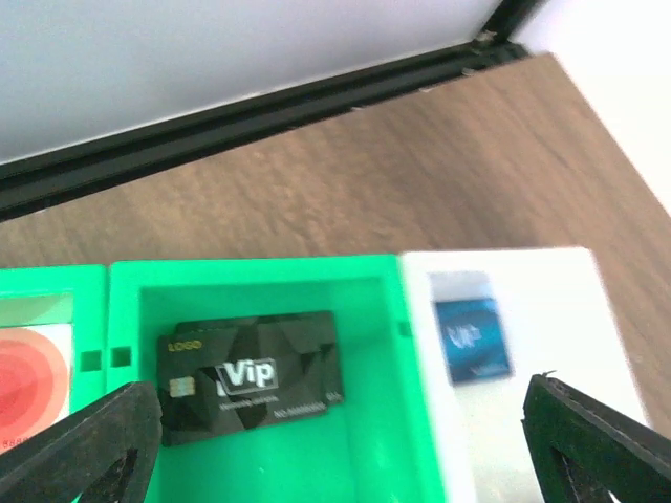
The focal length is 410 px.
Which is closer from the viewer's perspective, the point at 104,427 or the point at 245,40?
the point at 104,427

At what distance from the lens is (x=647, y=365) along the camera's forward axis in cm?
32.2

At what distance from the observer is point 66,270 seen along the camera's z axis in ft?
0.483

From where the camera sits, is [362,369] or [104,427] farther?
[362,369]

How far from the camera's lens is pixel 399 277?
0.616ft

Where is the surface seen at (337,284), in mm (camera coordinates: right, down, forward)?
(-1, 13, 187)

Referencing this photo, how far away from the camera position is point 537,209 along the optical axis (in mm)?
343

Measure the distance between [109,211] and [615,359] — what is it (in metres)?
0.289

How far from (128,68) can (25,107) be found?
0.208 feet

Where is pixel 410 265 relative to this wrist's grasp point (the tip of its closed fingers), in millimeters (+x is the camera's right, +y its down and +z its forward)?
(32, -30, 95)

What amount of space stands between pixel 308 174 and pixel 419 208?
86 mm

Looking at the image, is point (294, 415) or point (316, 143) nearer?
point (294, 415)

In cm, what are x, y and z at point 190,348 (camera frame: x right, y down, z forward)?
(-7.8, 4.9, 21.4)

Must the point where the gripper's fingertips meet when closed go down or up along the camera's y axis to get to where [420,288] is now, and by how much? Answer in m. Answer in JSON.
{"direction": "up", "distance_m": 0.019}

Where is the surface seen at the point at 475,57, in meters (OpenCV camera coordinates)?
(0.143, -0.208, 0.428)

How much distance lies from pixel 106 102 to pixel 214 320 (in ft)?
0.562

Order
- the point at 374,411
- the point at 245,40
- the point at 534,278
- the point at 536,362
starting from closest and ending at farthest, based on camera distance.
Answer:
the point at 374,411 → the point at 534,278 → the point at 536,362 → the point at 245,40

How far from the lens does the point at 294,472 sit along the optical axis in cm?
21.7

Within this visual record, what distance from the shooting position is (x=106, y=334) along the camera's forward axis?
0.472ft

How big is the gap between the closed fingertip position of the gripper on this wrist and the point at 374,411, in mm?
120

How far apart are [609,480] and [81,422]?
8.9 centimetres

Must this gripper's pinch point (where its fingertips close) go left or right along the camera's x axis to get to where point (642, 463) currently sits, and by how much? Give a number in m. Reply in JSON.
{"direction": "right", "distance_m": 0.043}

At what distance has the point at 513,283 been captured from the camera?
9.34 inches

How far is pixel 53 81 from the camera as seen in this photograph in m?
0.238

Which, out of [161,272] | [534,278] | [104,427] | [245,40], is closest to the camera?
[104,427]

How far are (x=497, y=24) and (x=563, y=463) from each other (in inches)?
19.17

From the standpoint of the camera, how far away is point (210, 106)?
334mm
